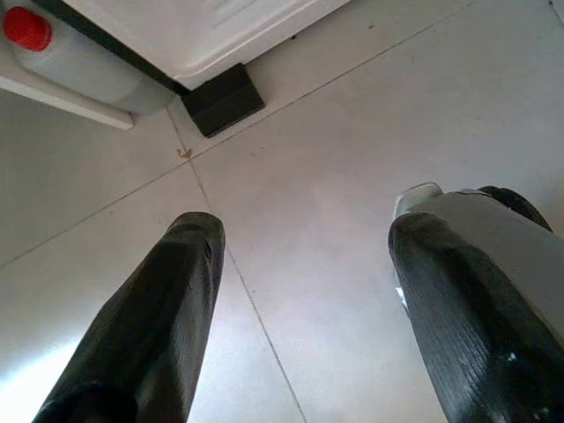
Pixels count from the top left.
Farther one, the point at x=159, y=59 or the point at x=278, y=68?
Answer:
the point at x=278, y=68
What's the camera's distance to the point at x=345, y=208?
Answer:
570 mm
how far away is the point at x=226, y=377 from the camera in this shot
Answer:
616 mm
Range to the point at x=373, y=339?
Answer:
558 mm
